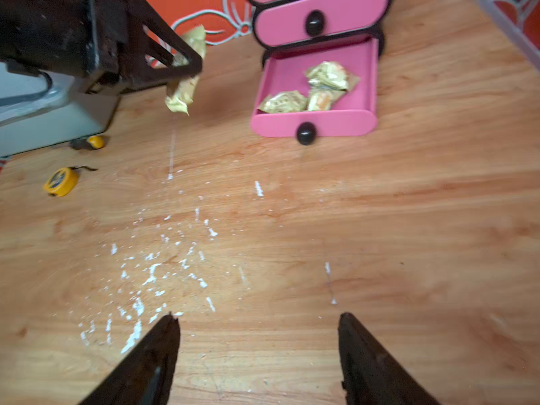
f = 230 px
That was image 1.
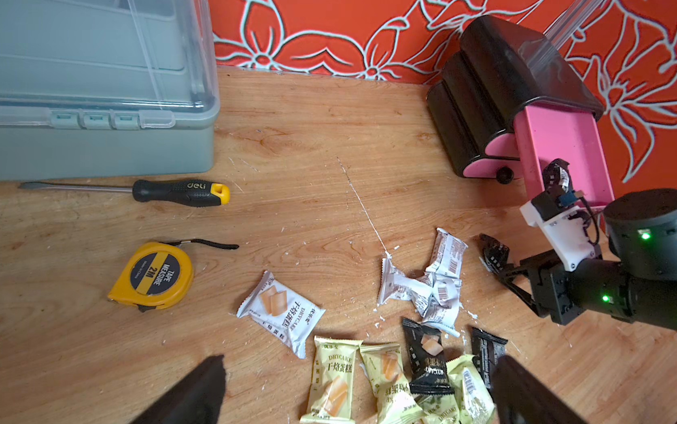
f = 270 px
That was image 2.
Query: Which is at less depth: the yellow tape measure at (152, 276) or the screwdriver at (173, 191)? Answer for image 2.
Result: yellow tape measure
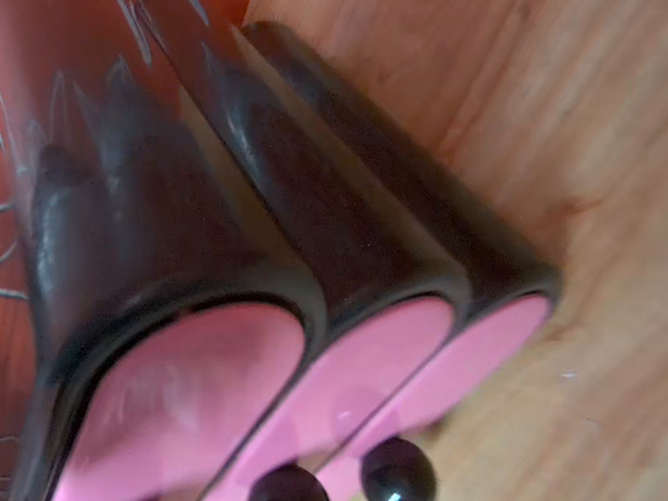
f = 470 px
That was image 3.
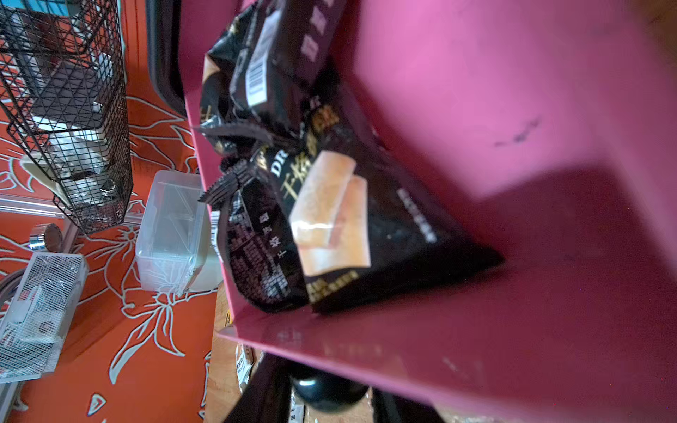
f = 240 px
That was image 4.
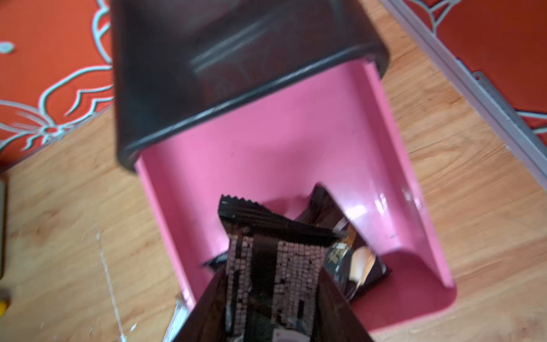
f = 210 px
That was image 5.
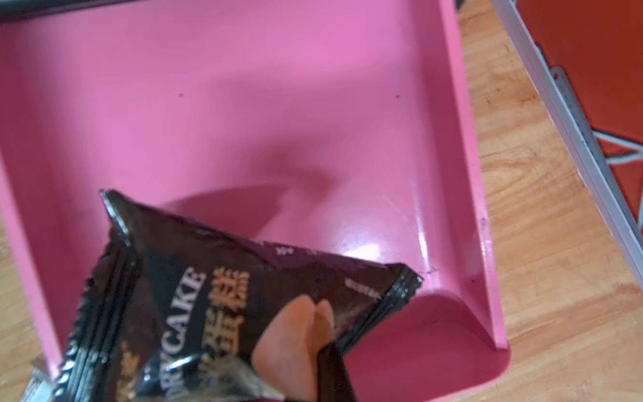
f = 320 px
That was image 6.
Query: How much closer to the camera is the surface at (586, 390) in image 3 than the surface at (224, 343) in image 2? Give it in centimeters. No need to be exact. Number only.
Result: 9
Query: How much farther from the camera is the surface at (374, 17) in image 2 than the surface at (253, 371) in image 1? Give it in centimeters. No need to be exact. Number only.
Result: 26
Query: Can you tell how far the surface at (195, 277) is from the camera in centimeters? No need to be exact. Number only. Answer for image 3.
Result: 9
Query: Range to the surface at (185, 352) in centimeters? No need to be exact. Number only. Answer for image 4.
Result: 75
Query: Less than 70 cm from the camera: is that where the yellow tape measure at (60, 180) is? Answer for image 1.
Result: yes
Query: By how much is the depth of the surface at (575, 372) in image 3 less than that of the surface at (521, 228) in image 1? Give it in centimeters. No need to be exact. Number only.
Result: 4
